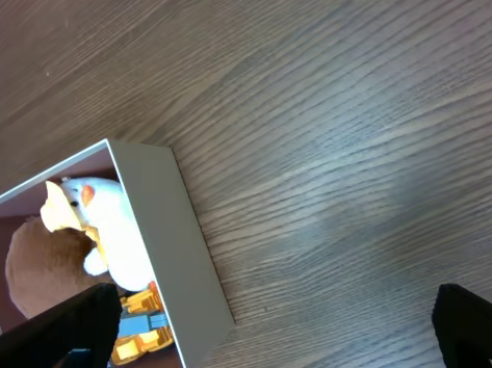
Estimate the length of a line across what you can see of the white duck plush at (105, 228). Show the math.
True size ≈ 10.7 cm
Endpoints: (88, 177), (125, 288)
Apparent size = √((125 − 88)² + (288 − 177)²) = 117 px
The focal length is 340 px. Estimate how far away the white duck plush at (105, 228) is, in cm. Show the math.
Depth = focal length × true size ÷ apparent size = 340 × 10.7 ÷ 117 = 31.1 cm
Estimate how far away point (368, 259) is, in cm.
29.8
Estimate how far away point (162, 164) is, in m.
0.327
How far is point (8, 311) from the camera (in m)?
0.321
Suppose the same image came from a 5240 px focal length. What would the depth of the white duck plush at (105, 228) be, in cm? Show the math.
Depth = focal length × true size ÷ apparent size = 5240 × 10.7 ÷ 117 = 479.2 cm
